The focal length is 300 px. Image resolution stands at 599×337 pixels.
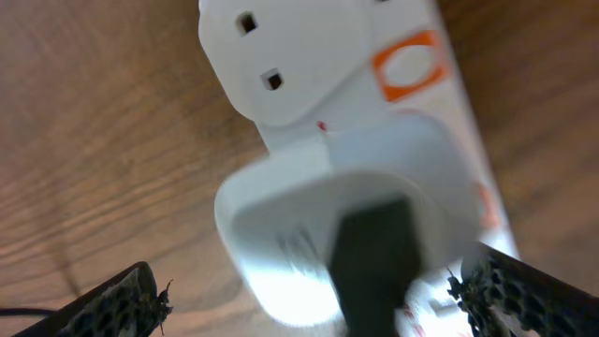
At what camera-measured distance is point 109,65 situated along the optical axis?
135 mm

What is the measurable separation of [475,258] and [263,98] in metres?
0.080

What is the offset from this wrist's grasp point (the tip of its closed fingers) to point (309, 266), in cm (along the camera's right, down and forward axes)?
(0.4, -0.7, -1.0)

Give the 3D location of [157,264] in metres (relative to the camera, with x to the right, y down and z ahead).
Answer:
(-0.076, 0.053, 0.165)

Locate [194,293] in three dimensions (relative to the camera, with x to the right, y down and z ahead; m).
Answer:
(-0.057, 0.070, 0.167)

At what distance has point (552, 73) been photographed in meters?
0.109

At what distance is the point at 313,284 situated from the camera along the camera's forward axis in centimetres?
8.8

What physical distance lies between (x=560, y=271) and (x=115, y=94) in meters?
0.216

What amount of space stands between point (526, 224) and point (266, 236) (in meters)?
0.117

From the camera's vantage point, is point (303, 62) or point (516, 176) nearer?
point (303, 62)

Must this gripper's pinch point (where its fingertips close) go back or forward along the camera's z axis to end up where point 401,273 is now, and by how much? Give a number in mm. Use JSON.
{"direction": "back", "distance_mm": 24}

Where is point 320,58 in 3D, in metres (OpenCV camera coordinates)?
(0.007, -0.034, 0.094)

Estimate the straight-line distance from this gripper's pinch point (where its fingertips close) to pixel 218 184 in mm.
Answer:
67

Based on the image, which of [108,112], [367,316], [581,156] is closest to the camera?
[367,316]

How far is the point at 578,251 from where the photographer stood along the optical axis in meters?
0.129

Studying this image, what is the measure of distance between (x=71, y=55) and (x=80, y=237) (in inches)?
3.84

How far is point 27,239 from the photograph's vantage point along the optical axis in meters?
0.177

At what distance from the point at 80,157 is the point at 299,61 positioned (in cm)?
12.8

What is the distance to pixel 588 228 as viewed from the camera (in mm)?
127

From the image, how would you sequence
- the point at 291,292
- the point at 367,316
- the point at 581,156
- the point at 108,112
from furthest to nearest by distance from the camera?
the point at 108,112 > the point at 581,156 > the point at 291,292 > the point at 367,316

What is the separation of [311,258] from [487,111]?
9.0cm

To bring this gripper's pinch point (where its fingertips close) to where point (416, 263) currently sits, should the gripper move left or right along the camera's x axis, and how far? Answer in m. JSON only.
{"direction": "right", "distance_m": 0.029}

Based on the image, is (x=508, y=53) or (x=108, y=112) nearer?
(x=508, y=53)

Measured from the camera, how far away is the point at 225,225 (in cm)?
8.6

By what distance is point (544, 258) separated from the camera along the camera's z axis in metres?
0.133

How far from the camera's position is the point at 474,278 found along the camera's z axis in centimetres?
8.5

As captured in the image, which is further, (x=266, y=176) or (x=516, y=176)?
(x=516, y=176)
